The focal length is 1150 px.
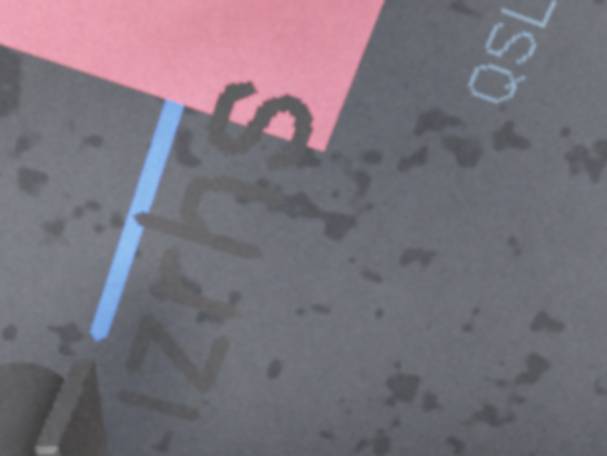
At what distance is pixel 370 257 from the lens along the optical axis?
193 mm

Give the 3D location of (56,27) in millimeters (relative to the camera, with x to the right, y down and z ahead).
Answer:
(-37, -30, 176)

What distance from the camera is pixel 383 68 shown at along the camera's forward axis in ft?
0.580

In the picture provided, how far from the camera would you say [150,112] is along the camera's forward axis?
0.596ft

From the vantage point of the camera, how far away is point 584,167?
0.604 feet

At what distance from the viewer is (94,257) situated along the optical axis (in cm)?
19.4

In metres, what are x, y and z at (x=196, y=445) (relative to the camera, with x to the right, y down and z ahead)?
(-0.019, 0.039, 0.213)

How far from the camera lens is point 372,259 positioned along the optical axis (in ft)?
0.634

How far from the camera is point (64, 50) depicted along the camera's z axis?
0.582ft

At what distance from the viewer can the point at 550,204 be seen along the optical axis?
0.187m

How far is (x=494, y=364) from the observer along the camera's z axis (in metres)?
0.203
